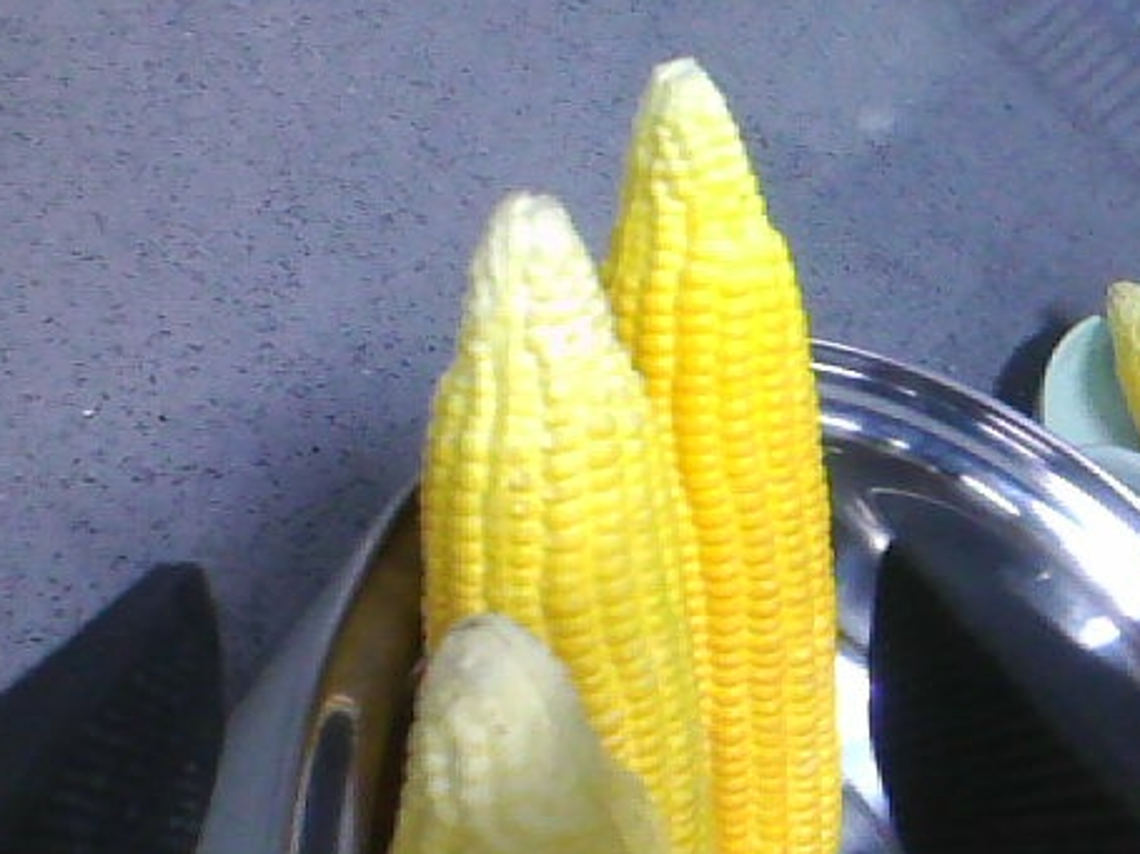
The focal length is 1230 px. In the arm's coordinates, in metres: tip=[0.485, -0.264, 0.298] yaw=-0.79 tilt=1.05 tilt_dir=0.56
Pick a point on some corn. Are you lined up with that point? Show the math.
Corn: pixel (702, 281)
Spot straight below the gripper: (456, 732)
Offset right in the picture ≈ 0.045 m
Offset up in the picture ≈ 0.088 m
Picture right, in the arm's axes = (cos(yaw), sin(yaw)) = (cos(-0.79), sin(-0.79)) = (0.704, -0.710)
Picture up, in the arm's axes = (-sin(yaw), cos(yaw)) = (0.710, 0.704)
Move = offset right * picture right + offset up * picture up = 0.045 * (0.704, -0.710) + 0.088 * (0.710, 0.704) = (0.094, 0.030) m
Goal = tip + move = (0.485, -0.264) + (0.094, 0.030) = (0.579, -0.234) m
Distance to move = sqrt(0.094^2 + 0.030^2) = 0.099 m
Lined up (within 0.02 m)? 0.099 >= 0.02, so no
